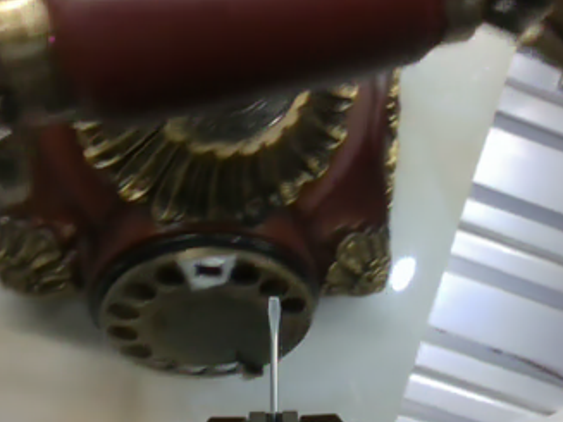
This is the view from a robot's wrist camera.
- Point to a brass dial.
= <200, 309>
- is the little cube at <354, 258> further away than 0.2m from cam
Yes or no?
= Not found.
